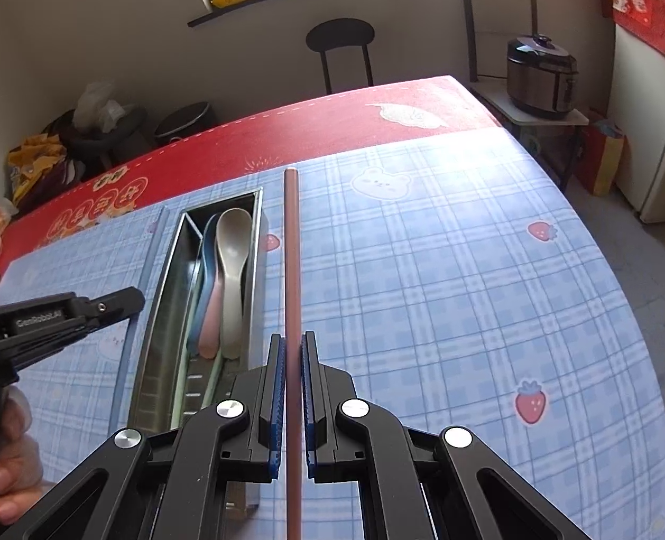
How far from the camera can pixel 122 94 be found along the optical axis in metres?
1.004

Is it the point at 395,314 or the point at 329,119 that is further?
the point at 329,119

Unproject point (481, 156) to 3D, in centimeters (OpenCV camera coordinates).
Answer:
(17.9, -13.1, 34.0)

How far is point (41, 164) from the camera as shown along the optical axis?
718 mm

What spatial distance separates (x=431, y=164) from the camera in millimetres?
346

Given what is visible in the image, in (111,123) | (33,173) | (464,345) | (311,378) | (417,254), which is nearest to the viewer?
(311,378)

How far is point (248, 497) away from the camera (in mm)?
152

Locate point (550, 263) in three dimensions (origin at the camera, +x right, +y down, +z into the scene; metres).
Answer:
(0.191, -0.005, 0.239)

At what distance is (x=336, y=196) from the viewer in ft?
1.125

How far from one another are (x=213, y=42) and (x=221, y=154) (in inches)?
33.51

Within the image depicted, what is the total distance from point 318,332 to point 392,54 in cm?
121.1

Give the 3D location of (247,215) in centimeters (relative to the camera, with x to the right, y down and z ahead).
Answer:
(-8.2, -5.3, 30.7)

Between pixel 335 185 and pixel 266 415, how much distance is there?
1.015 feet

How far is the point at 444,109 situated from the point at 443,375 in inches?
15.14

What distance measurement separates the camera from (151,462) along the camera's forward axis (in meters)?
0.058

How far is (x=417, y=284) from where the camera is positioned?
0.843ft

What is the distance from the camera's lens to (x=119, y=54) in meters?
0.874

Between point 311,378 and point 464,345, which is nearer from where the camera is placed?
point 311,378

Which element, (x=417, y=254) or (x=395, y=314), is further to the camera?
(x=417, y=254)

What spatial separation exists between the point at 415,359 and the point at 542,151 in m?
1.547

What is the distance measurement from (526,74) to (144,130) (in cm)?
149.1

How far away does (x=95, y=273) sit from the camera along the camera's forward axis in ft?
1.165

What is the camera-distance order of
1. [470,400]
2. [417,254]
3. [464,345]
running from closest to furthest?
[470,400], [464,345], [417,254]
